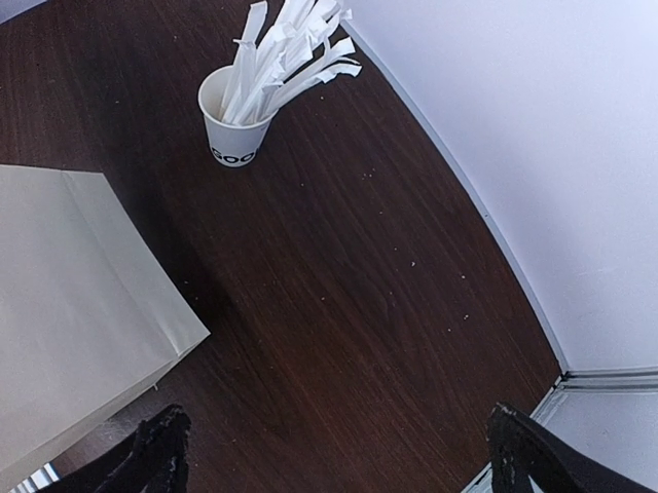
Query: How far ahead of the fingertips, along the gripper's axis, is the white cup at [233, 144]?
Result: 313 millimeters
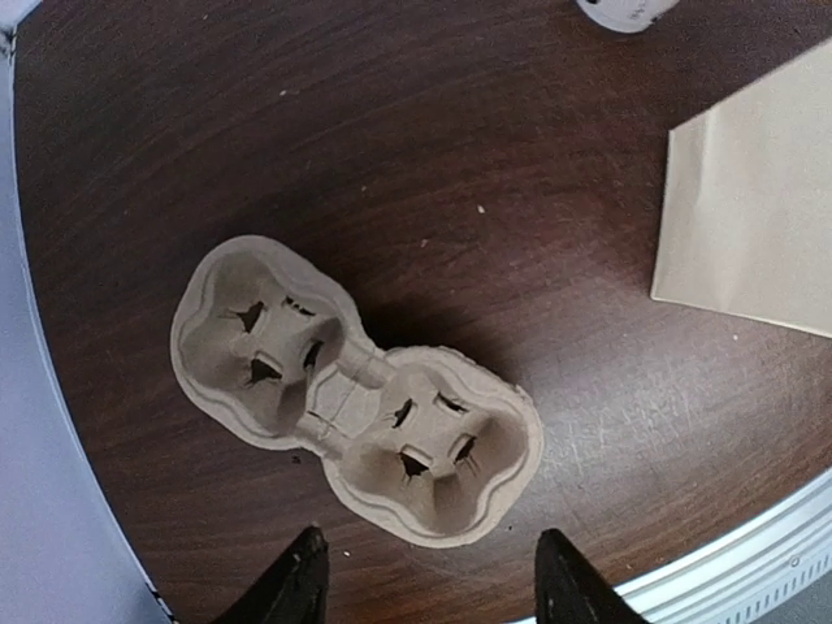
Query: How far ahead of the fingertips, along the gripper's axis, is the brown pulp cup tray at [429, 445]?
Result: 146 millimeters
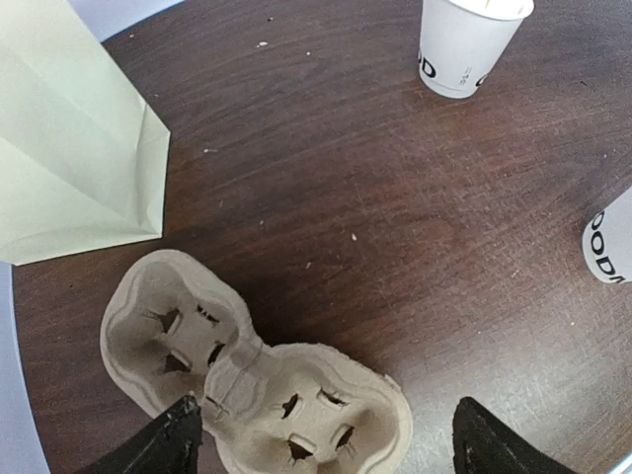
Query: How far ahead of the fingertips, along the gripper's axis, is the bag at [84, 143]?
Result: 109 millimeters
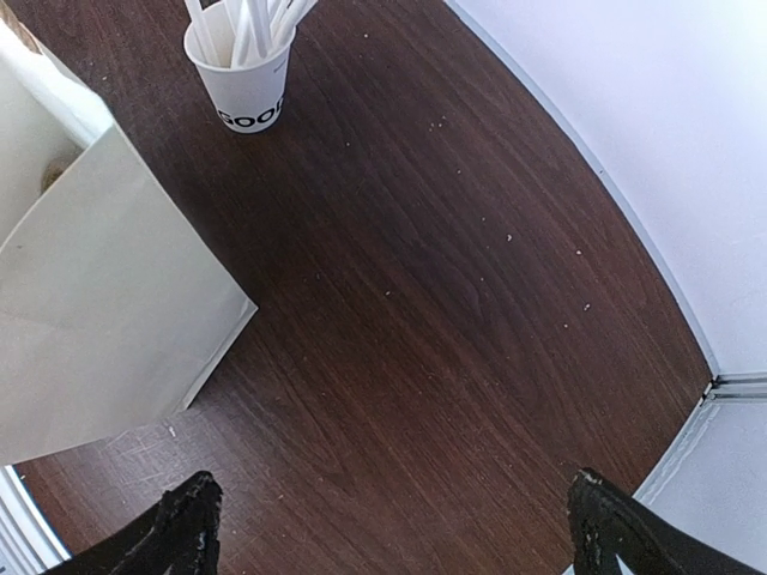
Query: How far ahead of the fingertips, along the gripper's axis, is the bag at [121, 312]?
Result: 43 millimeters
